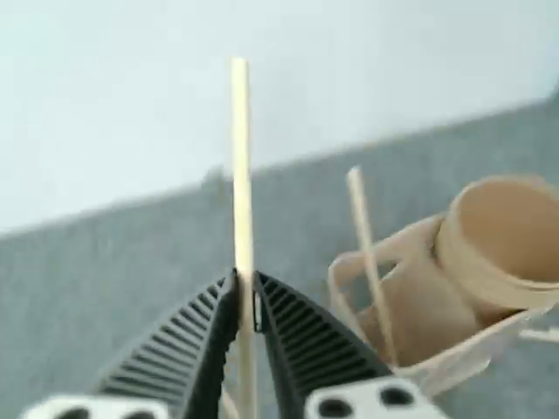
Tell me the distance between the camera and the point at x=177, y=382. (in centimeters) Somewhere near 8.1 cm.
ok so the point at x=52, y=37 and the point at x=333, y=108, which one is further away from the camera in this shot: the point at x=333, y=108
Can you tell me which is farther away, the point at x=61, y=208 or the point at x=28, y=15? The point at x=61, y=208, I'd say.
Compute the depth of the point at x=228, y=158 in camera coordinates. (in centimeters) Maybe 52.6 cm.
